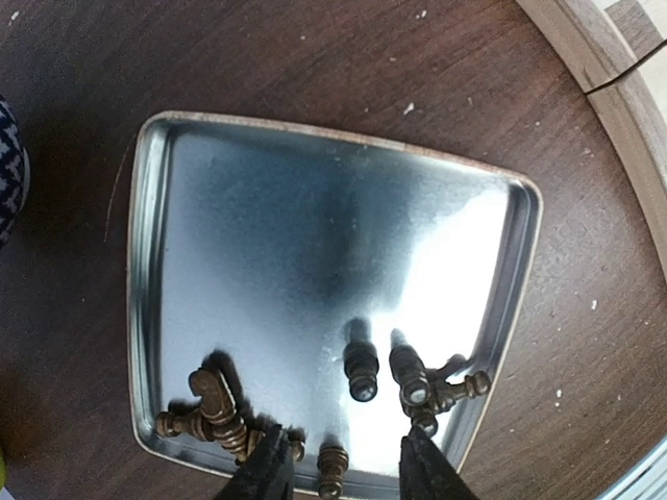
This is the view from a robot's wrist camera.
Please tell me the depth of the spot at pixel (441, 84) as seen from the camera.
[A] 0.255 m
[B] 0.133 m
B

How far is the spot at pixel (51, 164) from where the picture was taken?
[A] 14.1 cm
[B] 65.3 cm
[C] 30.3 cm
A

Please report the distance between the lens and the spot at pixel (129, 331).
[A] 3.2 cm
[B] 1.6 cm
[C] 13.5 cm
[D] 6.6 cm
C

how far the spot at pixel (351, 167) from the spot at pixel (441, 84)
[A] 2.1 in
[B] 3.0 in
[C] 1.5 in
A

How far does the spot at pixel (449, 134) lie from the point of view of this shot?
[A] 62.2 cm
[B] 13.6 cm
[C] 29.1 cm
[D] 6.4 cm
B

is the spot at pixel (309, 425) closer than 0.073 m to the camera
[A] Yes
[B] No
B

